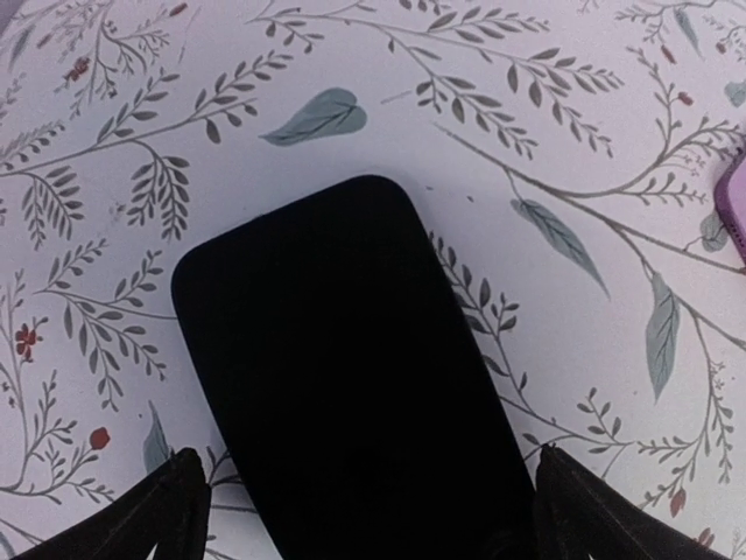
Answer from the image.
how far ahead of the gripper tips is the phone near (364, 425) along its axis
8 millimetres.

